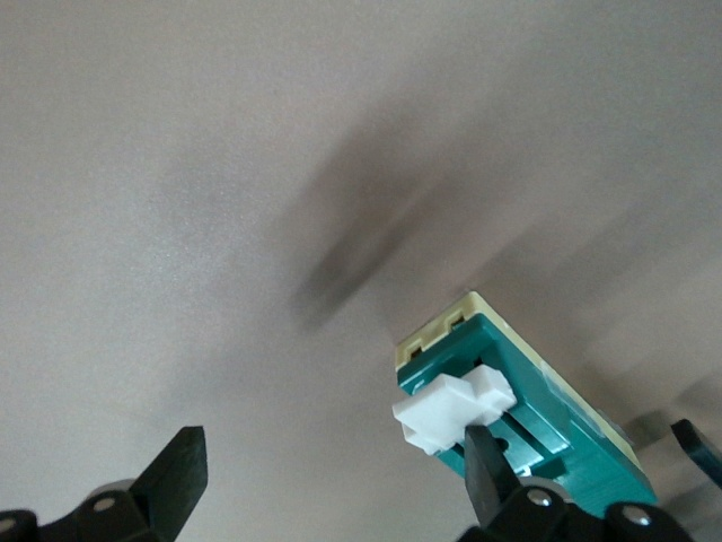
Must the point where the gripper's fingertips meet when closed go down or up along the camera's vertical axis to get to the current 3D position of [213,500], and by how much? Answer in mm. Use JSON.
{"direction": "down", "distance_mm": 72}

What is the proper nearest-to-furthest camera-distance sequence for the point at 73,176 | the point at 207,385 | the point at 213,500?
the point at 73,176
the point at 207,385
the point at 213,500

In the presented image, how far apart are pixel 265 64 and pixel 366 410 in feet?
0.51

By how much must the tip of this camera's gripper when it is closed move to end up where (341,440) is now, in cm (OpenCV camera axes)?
(-0.1, 2.5, 5.7)

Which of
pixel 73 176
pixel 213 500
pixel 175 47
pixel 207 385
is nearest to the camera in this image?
pixel 175 47

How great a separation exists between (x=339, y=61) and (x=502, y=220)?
80 mm

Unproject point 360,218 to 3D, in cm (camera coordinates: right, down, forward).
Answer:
(-0.1, -2.0, 16.5)

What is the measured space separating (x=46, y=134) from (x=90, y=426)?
153 mm

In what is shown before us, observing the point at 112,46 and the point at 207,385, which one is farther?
the point at 207,385

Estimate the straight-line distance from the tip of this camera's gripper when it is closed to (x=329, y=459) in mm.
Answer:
74

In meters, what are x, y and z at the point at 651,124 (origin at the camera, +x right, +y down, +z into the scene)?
(0.095, -0.049, 0.143)

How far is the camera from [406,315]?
18.3 centimetres

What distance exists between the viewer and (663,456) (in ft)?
0.69

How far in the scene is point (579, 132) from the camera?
146 millimetres

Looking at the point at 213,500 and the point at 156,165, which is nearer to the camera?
the point at 156,165

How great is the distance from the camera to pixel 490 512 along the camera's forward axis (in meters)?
0.12

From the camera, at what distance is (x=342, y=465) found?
9.00 inches

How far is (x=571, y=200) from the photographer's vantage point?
0.16 m

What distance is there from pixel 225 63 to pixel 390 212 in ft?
0.25

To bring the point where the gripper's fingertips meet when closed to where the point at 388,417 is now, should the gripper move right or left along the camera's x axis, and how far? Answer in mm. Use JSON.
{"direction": "right", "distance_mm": 23}

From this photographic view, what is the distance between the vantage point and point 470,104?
0.474 feet

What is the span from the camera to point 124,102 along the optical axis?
6.01 inches

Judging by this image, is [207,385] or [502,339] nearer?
[502,339]

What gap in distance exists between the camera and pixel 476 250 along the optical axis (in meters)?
0.17

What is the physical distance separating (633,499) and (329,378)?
13.8 cm

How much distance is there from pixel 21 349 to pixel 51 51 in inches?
5.58

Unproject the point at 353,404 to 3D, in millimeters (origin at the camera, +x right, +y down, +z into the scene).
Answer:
(-5, 63, 208)
